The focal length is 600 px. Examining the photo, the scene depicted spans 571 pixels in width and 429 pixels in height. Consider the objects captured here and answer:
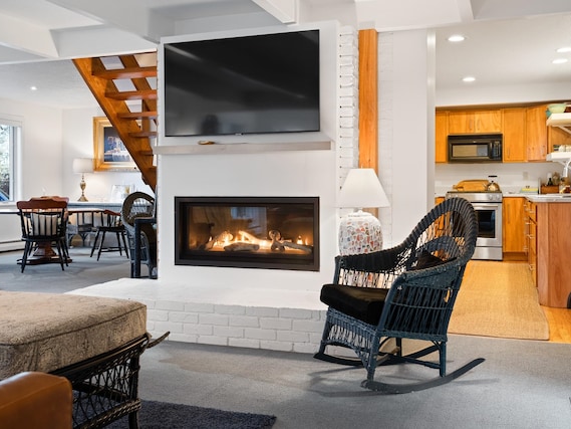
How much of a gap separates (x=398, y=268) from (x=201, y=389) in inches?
49.9

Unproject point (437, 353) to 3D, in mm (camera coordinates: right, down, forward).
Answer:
(864, 789, 3380)

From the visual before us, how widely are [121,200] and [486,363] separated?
7.37 m

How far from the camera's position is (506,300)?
487 cm

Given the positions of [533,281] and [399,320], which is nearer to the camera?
[399,320]

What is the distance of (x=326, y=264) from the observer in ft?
13.0

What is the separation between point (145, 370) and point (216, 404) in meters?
0.66

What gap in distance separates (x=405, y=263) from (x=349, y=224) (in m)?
0.51

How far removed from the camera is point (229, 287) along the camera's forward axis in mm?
4126

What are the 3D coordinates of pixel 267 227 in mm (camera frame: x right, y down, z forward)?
(-126, 91, 4159)

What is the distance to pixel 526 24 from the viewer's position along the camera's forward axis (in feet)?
16.4

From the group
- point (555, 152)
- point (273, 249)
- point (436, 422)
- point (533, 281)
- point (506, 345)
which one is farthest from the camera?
point (555, 152)

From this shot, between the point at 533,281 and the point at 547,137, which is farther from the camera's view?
the point at 547,137

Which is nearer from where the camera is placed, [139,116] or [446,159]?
[139,116]

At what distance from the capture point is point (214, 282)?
4.25 m

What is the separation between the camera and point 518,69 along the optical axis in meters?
6.83

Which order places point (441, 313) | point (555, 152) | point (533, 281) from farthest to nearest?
point (555, 152) > point (533, 281) > point (441, 313)

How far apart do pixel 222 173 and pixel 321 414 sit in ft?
7.21

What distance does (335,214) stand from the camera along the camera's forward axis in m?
3.93

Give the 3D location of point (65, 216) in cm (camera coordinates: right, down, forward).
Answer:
(-267, 2, 729)

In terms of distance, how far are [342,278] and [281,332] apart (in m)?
0.46

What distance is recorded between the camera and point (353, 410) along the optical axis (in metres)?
2.46

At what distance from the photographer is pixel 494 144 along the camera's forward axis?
806 centimetres
